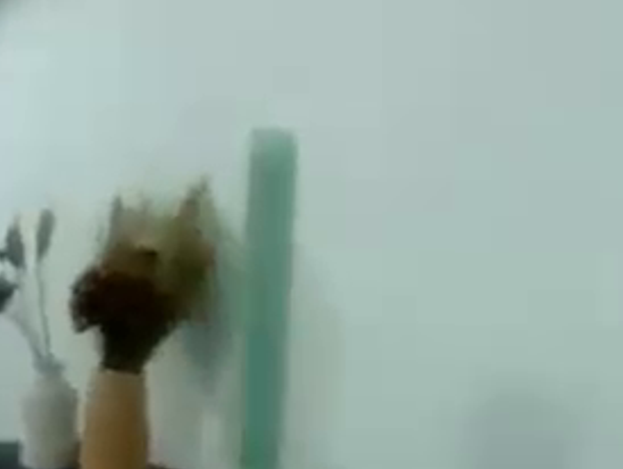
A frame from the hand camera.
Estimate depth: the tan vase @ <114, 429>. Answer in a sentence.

From where the picture was taken, the tan vase @ <114, 429> is about 44.4cm away.

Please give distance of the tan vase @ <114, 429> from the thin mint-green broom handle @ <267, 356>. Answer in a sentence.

From the tan vase @ <114, 429> to the thin mint-green broom handle @ <267, 356> it is 46.0cm.

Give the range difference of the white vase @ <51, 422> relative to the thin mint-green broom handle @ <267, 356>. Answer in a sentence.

The range offset of the white vase @ <51, 422> beyond the thin mint-green broom handle @ <267, 356> is 40.6cm.

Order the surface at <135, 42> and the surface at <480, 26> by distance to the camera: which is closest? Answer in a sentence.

Comparing the surface at <135, 42> and the surface at <480, 26>, the smaller distance from the camera belongs to the surface at <480, 26>.

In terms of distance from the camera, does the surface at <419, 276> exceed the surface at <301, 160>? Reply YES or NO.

NO.

